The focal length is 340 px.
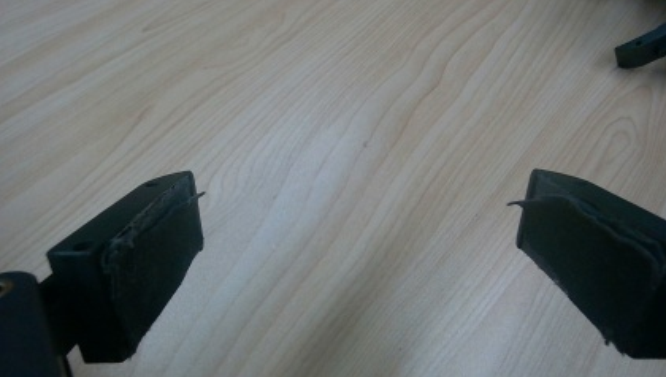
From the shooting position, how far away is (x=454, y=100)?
0.733 feet

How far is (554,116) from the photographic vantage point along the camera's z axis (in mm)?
219

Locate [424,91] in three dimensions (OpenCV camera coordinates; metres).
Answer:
(0.060, -0.065, 0.227)

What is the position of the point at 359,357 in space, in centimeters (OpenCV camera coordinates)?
(1.2, 7.5, 15.3)

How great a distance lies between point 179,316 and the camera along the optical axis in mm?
159

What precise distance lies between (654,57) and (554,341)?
204 millimetres

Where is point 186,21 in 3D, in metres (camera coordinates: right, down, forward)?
(-0.109, -0.125, 0.254)

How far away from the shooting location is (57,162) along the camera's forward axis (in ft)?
0.638

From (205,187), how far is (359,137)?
94 mm

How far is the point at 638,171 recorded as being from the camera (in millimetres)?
202

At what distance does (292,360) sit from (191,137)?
0.451 feet

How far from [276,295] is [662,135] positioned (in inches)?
10.01

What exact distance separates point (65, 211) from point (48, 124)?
65 millimetres

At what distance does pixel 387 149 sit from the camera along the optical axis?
0.204m

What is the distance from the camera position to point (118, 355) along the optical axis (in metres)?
0.061

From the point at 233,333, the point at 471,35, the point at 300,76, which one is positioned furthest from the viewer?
the point at 471,35

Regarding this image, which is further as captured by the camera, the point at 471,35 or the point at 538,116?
the point at 471,35

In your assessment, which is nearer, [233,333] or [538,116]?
[233,333]

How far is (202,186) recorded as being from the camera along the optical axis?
0.190 meters

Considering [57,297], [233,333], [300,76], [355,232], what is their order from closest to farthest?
[57,297] → [233,333] → [355,232] → [300,76]

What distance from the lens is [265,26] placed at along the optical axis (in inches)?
10.02

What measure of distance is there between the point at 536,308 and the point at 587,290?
0.111 m

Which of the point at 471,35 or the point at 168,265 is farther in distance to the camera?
the point at 471,35
